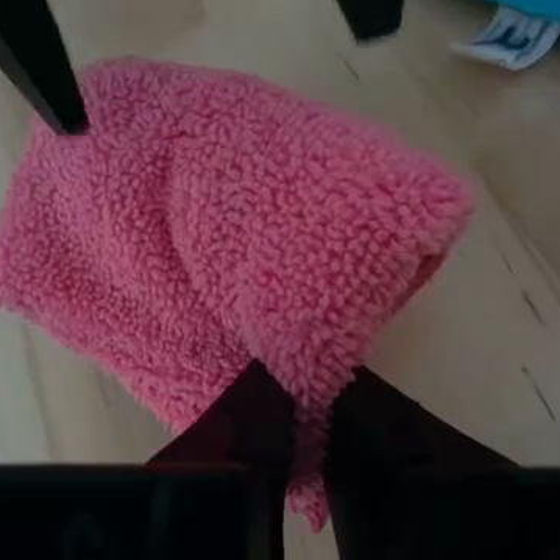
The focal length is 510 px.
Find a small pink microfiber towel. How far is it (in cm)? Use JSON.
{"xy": [222, 233], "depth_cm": 9.8}
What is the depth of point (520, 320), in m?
0.135
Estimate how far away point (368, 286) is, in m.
0.083
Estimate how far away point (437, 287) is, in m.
0.144
